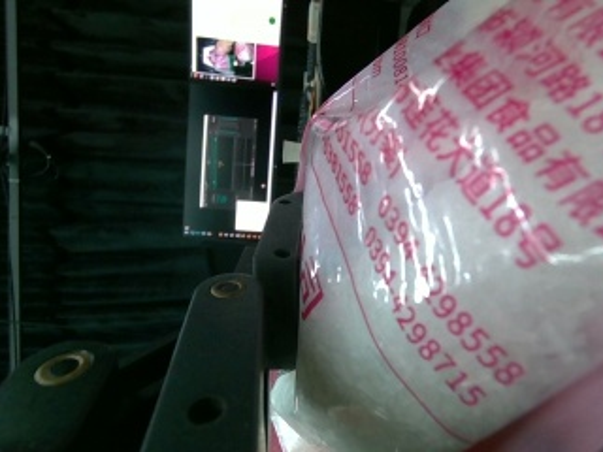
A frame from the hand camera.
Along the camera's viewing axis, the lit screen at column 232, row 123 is 1.98 m out.
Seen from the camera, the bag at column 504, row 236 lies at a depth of 0.06 m.
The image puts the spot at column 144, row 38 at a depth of 2.36 m.
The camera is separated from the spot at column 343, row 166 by 0.08 m.
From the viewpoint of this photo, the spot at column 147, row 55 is 2.38 m away.
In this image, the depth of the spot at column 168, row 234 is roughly 2.53 m.
